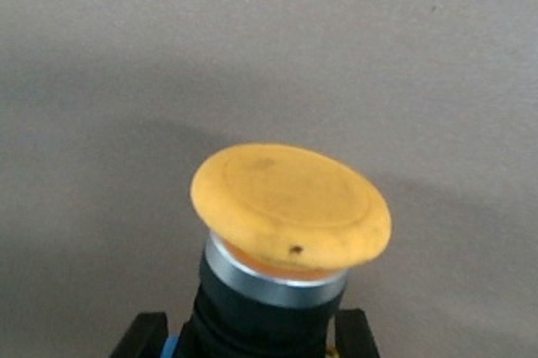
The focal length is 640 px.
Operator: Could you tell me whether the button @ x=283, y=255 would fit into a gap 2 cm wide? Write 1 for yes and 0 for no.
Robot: 0
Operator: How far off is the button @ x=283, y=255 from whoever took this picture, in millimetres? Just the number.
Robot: 113
